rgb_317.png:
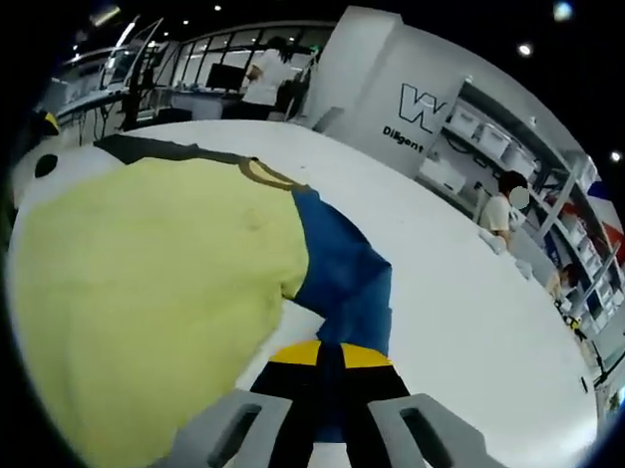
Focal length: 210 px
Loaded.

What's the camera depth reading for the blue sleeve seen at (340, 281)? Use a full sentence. The blue sleeve seen at (340, 281) is at a depth of 18 centimetres.
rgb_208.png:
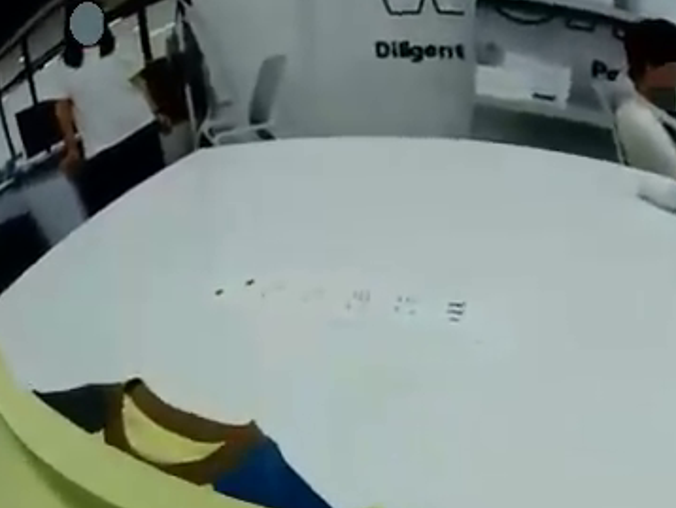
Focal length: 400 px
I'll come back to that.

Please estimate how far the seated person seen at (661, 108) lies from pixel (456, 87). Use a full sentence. The estimated distance from pixel (456, 87) to the seated person seen at (661, 108) is 149 centimetres.
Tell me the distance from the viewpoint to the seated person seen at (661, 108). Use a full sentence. The estimated depth of the seated person seen at (661, 108) from the camera is 81 centimetres.
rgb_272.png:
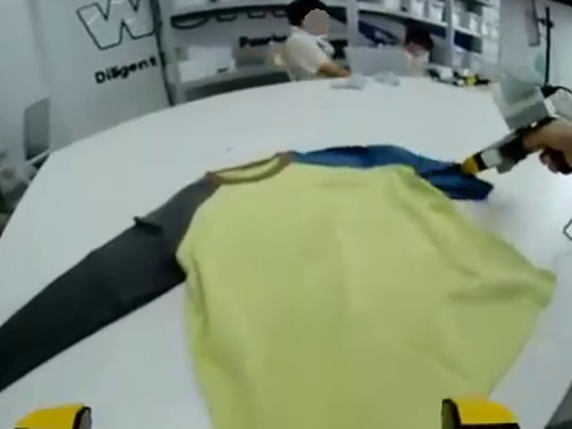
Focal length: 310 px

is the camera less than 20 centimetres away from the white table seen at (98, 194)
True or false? false
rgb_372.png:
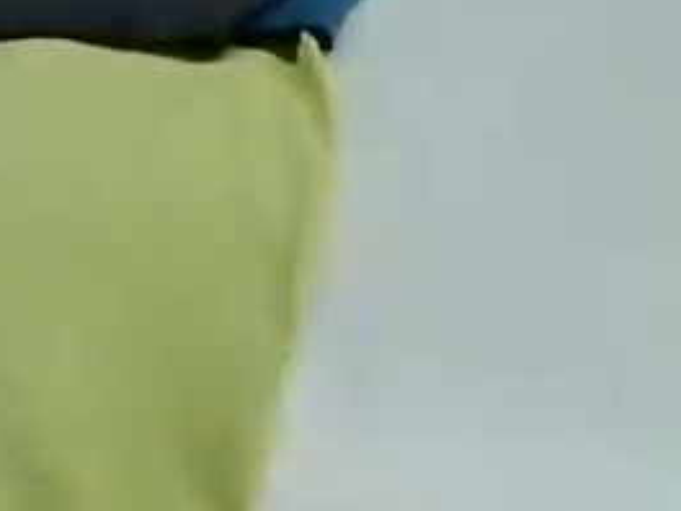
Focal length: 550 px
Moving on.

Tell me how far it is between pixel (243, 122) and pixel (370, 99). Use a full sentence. Pixel (243, 122) and pixel (370, 99) are 6 centimetres apart.
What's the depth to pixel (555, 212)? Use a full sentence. The z-distance from the camera to pixel (555, 212) is 21 centimetres.
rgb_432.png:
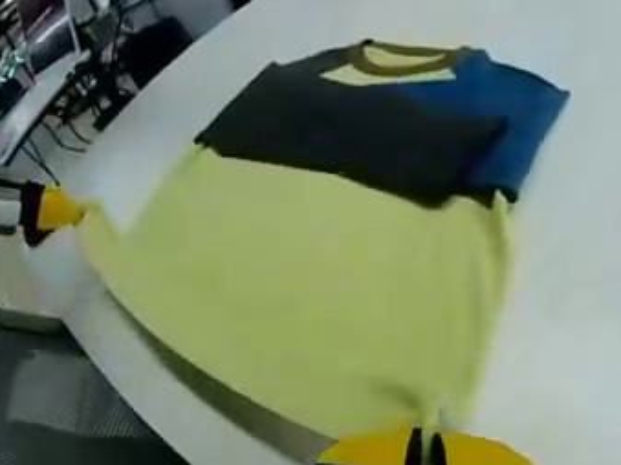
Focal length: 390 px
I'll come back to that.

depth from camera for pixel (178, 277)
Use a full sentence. Pixel (178, 277) lies at roughly 30 centimetres from the camera.
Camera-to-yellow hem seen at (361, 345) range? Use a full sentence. Measured from the camera, the yellow hem seen at (361, 345) is 21 centimetres away.
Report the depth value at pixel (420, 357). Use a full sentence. The distance from the camera to pixel (420, 357) is 20 centimetres.
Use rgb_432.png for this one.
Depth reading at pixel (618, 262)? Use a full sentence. The camera depth at pixel (618, 262) is 18 centimetres.
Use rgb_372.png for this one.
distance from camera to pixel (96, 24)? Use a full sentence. Relative to the camera, pixel (96, 24) sits at a depth of 25 centimetres.
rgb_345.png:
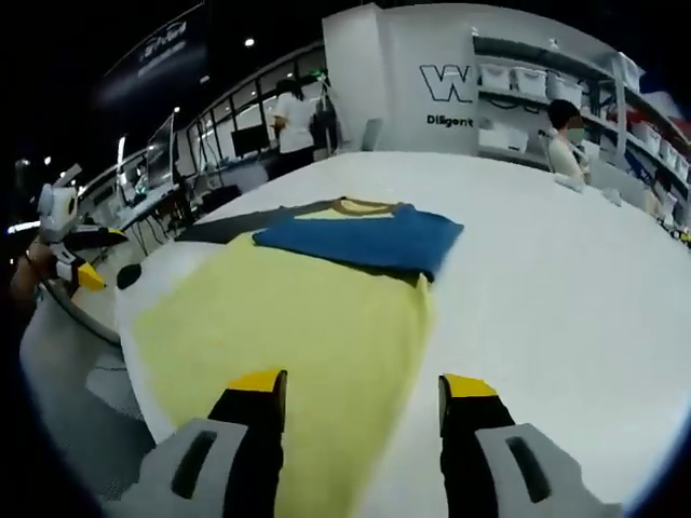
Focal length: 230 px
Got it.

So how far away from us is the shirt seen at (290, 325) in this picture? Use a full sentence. From the viewpoint of this photo, the shirt seen at (290, 325) is 20 centimetres away.
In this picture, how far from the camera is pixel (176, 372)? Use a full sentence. Seen from the camera, pixel (176, 372) lies at a depth of 16 centimetres.
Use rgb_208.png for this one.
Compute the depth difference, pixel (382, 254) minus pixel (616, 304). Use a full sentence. The camera's distance to pixel (382, 254) is greater than its distance to pixel (616, 304) by 11 centimetres.
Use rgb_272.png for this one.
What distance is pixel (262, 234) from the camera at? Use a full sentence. Relative to the camera, pixel (262, 234) sits at a depth of 33 centimetres.
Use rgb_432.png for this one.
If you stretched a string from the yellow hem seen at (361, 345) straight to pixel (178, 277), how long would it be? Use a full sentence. The actual distance between the yellow hem seen at (361, 345) and pixel (178, 277) is close to 17 centimetres.
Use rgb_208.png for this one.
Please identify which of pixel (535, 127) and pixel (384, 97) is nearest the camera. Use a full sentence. Between pixel (535, 127) and pixel (384, 97), the lens is nearest to pixel (535, 127).
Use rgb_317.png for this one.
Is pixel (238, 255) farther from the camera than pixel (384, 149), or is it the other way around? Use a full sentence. Out of pixel (238, 255) and pixel (384, 149), the one further from the camera is pixel (384, 149).
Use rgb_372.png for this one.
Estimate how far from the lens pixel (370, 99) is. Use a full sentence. Measured from the camera, pixel (370, 99) is 23 centimetres away.
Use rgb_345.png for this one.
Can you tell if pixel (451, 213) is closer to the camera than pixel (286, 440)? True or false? false
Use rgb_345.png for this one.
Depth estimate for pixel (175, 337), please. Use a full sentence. From where the picture was taken, pixel (175, 337) is about 20 centimetres away.
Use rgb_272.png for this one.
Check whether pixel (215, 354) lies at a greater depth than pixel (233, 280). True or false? false
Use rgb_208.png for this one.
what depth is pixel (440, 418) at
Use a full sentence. The camera's distance to pixel (440, 418) comes out to 23 centimetres.
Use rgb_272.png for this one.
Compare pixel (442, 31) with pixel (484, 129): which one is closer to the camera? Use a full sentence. Of pixel (442, 31) and pixel (484, 129), the lower depth value goes to pixel (484, 129).
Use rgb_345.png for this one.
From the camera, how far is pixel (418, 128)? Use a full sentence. Seen from the camera, pixel (418, 128) lies at a depth of 216 centimetres.
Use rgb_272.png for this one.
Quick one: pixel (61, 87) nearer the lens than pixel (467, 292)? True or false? false
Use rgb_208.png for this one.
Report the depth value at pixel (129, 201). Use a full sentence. Looking through the camera, pixel (129, 201) is about 75 centimetres away.
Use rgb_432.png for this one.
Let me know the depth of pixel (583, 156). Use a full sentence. The camera is separated from pixel (583, 156) by 23 centimetres.
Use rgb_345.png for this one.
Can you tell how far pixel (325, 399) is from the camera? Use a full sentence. The distance from the camera to pixel (325, 399) is 14 centimetres.
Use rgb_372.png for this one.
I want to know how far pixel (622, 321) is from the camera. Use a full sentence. Pixel (622, 321) is at a depth of 18 centimetres.
